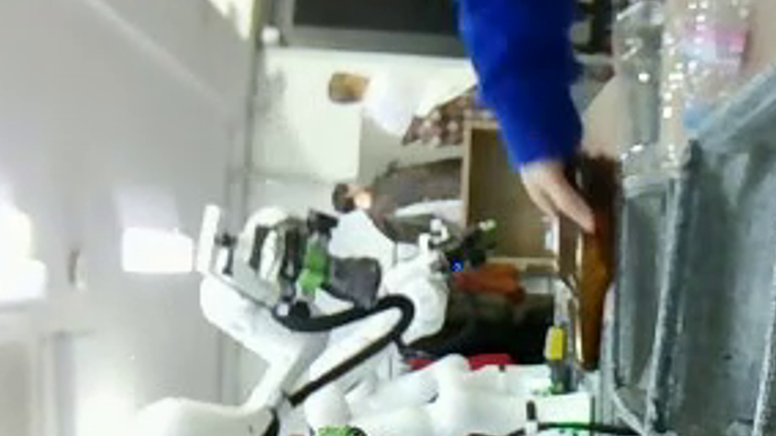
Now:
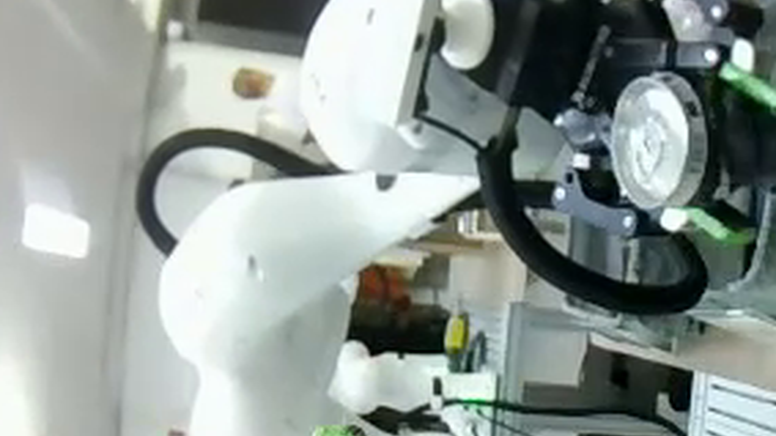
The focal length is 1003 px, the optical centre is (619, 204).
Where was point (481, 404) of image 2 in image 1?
[577, 427]
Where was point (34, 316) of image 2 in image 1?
[137, 340]
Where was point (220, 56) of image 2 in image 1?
[316, 60]
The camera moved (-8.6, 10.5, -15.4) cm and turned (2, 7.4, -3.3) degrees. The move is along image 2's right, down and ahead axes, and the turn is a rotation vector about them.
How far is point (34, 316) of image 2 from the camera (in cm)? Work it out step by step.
Match in image 1: (137, 340)
Lens distortion: too large to triangulate
Depth by eye: about 380.9 cm
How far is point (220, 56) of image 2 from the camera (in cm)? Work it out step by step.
Match in image 1: (316, 60)
Lens distortion: too large to triangulate
Depth by eye: about 578.6 cm
